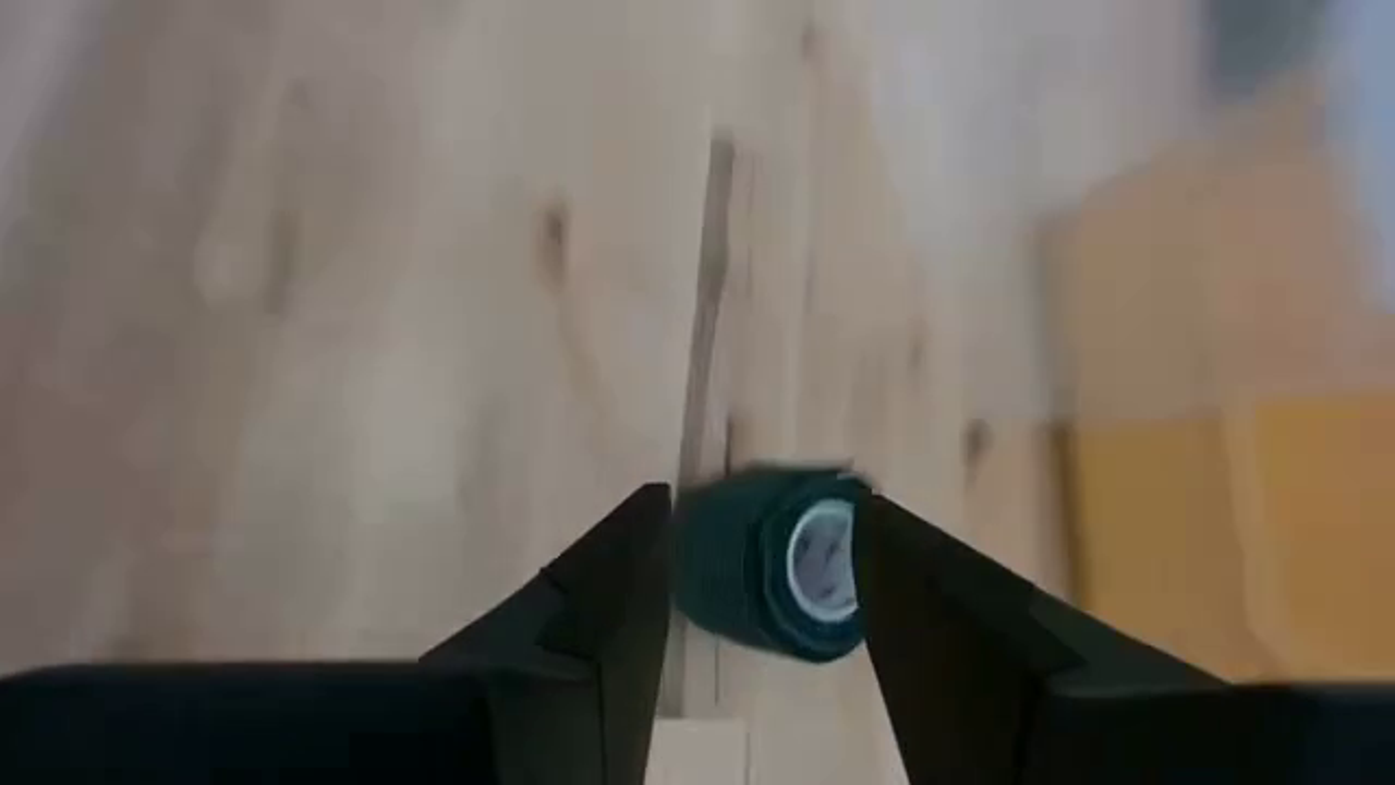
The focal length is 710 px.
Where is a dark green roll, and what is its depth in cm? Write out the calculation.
Position in the image: (763, 524)
Edge pixels: (765, 648), (773, 467)
Span in the image = √((773 − 765)² + (648 − 467)²) = 181 px
Real span ≈ 4.8 cm
Distance = focal length × real span / span in the image = 710 × 4.8 / 181 = 18.8 cm
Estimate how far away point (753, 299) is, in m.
0.251
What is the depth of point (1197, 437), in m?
0.259
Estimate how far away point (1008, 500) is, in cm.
30.0
